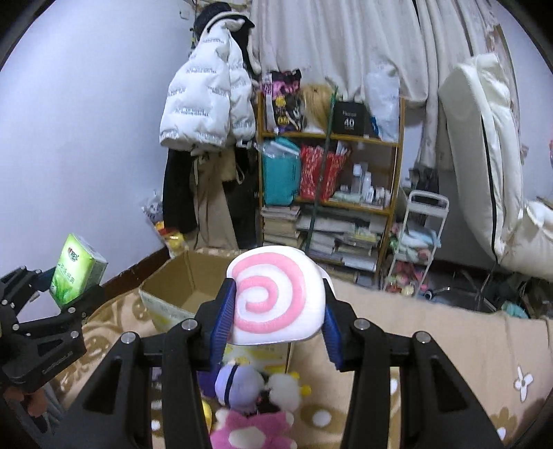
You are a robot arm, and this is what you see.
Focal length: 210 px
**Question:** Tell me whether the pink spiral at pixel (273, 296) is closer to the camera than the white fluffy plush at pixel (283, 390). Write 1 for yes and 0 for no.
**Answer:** 1

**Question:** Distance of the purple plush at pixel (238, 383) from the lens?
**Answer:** 22.6 cm

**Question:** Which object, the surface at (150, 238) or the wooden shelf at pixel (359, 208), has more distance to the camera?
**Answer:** the surface at (150, 238)

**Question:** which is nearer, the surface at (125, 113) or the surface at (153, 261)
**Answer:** the surface at (125, 113)

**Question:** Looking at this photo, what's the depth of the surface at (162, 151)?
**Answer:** 110.6 cm

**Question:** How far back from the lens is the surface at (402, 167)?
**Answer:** 102.6 cm

